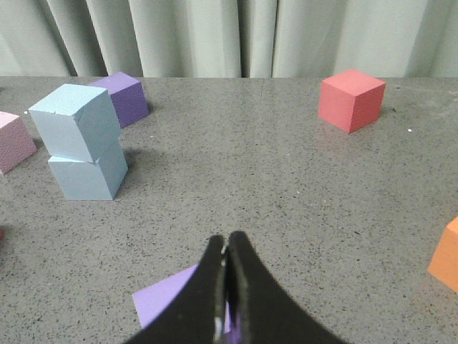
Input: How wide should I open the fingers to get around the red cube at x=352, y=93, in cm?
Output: Somewhere near 8.9 centimeters.
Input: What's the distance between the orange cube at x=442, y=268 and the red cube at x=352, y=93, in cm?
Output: I get 24.4 centimeters.
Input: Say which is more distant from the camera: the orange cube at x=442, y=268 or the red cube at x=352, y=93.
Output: Farther: the red cube
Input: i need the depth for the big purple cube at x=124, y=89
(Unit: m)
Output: It's 0.530 meters away.
